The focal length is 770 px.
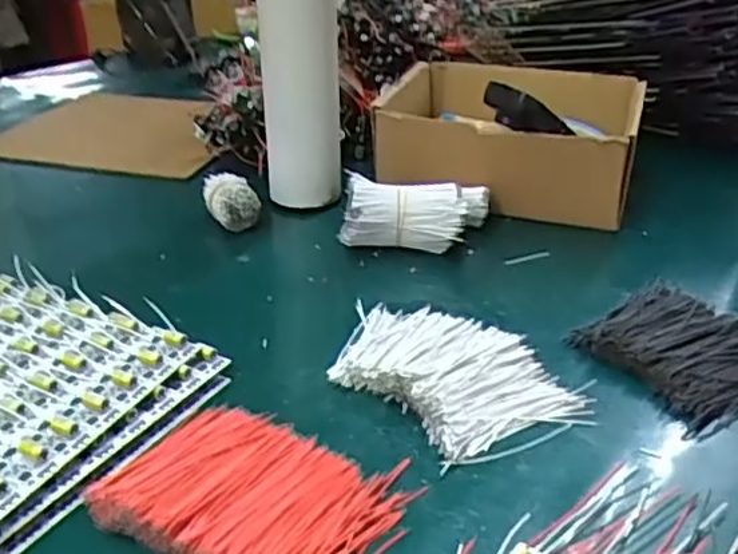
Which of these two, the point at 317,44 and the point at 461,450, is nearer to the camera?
the point at 461,450

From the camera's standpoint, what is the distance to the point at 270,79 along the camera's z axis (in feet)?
2.215

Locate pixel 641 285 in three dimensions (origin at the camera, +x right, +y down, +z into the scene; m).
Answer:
(0.193, 0.006, 0.543)

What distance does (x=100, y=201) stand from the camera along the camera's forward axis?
0.713 m

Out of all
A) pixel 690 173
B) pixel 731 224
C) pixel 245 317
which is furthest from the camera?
pixel 690 173

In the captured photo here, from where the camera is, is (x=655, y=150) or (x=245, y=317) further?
(x=655, y=150)

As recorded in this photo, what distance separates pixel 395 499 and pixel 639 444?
136 mm

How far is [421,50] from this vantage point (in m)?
0.871

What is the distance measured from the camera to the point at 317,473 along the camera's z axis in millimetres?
377

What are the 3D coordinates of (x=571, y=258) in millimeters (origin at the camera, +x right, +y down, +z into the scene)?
(159, -14, 602)

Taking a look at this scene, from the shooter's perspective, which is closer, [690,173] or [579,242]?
[579,242]

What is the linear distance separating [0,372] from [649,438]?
357mm

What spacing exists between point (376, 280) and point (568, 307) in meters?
0.144

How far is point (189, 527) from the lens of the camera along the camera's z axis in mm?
341

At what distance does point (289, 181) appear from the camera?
691 mm

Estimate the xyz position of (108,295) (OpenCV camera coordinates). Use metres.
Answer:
(-0.172, 0.012, 0.509)

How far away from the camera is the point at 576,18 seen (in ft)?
2.805

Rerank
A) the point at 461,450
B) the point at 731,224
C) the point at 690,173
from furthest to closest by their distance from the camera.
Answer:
the point at 690,173 → the point at 731,224 → the point at 461,450

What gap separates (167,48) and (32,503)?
1.011 meters

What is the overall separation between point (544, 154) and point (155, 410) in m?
0.368

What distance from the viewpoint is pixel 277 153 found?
0.701 meters

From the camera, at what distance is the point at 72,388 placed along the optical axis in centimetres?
41.9

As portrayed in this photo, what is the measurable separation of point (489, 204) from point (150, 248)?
11.33 inches
